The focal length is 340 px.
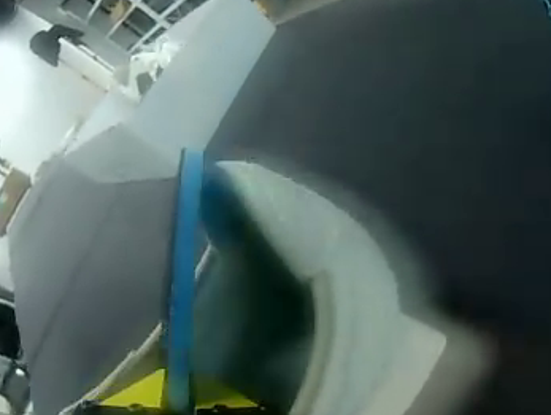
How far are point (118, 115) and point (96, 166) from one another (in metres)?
0.187

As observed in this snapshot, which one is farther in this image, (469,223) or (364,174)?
(364,174)

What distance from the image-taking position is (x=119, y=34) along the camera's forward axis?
4.247 meters

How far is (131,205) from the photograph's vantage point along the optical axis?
0.447 metres

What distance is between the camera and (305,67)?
0.352 metres

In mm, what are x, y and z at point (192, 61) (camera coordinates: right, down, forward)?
(-89, -180, 372)

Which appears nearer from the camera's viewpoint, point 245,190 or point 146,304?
point 245,190

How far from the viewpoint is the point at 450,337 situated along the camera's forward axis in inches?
5.27

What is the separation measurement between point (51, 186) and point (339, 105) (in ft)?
4.322

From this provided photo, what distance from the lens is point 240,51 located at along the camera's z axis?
42.7 cm

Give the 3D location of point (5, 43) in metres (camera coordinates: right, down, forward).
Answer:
(-3.425, -2.477, 3.103)

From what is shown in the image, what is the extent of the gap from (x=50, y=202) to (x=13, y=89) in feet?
12.349

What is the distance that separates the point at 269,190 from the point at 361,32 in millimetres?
301

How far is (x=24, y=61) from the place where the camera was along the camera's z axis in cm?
333.6

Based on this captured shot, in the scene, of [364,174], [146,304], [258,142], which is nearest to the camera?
[364,174]

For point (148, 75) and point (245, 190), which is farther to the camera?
point (148, 75)

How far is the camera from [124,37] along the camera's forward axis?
431.1 cm

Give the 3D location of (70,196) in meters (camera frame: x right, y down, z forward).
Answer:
(-0.540, -0.042, 0.778)

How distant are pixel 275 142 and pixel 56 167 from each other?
1.529 m

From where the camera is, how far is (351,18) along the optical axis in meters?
0.351

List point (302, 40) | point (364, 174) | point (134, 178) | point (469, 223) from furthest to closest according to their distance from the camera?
point (134, 178), point (302, 40), point (364, 174), point (469, 223)

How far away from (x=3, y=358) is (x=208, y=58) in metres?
2.187

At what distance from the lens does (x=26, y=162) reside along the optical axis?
343.9cm
